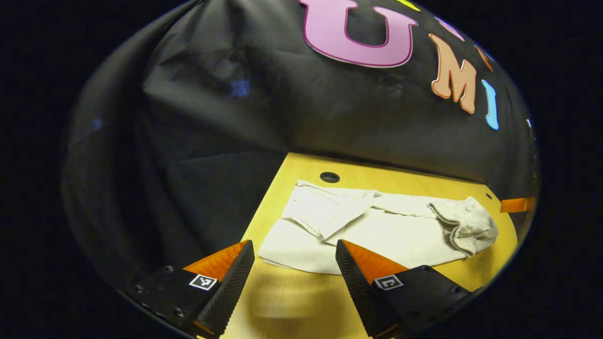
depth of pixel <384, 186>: 40.7 cm.
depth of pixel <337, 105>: 39.1 cm.
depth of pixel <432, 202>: 32.4 cm.
